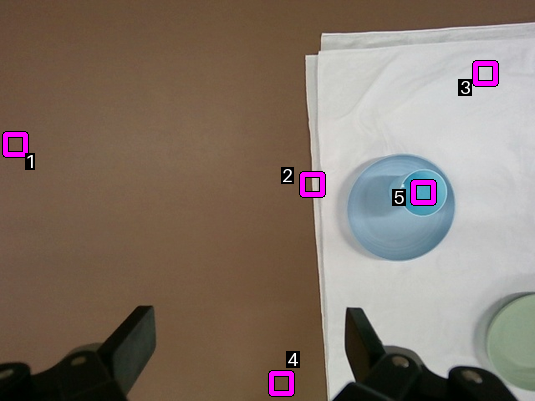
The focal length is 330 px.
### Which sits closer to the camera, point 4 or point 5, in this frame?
point 5

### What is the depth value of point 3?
about 57.6 cm

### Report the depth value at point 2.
about 61.4 cm

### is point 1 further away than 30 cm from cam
yes

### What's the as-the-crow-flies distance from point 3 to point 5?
about 24.1 cm

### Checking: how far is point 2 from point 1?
about 58.1 cm

